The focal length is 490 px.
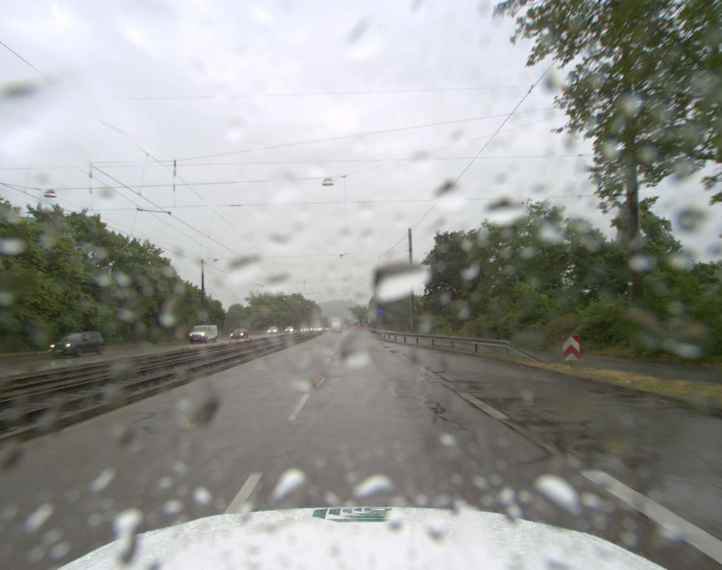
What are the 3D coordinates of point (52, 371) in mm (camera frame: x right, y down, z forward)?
(-11254, 3163, 17387)

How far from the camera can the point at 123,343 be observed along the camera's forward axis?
50.5 metres

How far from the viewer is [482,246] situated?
35100 mm

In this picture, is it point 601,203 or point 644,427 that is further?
point 601,203

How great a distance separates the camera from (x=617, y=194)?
15.4 metres

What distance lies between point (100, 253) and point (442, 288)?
37309 mm

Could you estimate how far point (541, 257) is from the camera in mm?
35297

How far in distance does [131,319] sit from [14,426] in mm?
46484

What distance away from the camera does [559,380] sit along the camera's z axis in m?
13.2

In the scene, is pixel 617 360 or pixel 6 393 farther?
pixel 617 360

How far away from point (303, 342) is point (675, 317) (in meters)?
31.4

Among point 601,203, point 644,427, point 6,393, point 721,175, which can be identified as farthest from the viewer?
point 601,203

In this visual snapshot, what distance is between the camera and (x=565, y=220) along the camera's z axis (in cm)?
3730

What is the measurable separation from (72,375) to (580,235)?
2781cm

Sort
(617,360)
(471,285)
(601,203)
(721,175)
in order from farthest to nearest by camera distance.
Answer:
1. (471,285)
2. (617,360)
3. (601,203)
4. (721,175)

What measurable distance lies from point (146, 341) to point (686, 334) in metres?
51.4

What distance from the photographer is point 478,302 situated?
39.4m

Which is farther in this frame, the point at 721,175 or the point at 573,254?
the point at 573,254

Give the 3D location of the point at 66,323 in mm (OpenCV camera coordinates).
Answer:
(-24691, 3286, 40245)

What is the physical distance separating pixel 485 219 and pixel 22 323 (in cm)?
3480

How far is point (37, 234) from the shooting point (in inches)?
1656

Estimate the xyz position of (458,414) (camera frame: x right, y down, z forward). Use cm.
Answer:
(164, 219, 825)

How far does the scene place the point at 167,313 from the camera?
189 ft
